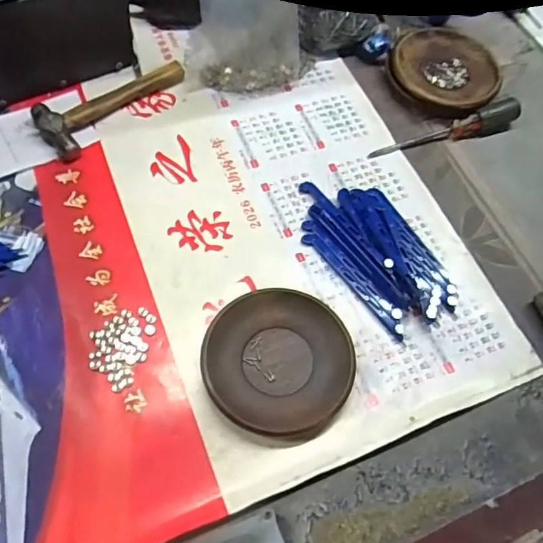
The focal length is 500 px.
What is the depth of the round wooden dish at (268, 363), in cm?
39.2
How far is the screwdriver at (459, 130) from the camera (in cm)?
51.5
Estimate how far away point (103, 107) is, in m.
0.48
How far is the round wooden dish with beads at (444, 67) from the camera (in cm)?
54.4
